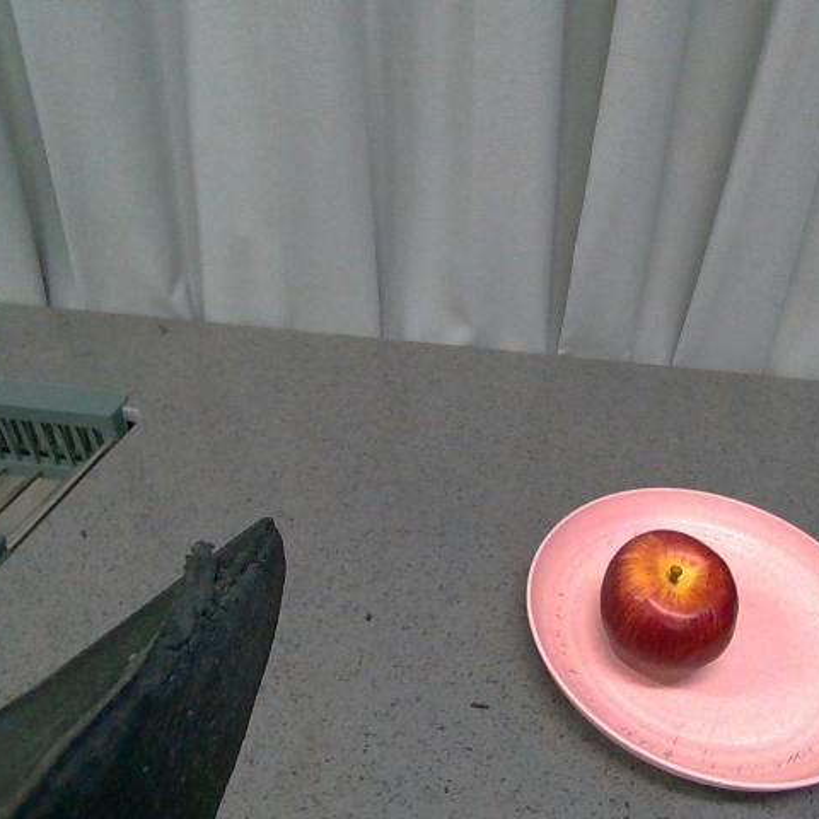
* **distance from fingertips to the plate at (x=785, y=712) (centimetres):** 36.4
* **L/R offset from the gripper to the apple at (x=667, y=601) (centimetres; use signs: + is right):** +8.4
* **the apple at (x=667, y=601) ahead of fingertips along the approach axis (centimetres):** 19.7
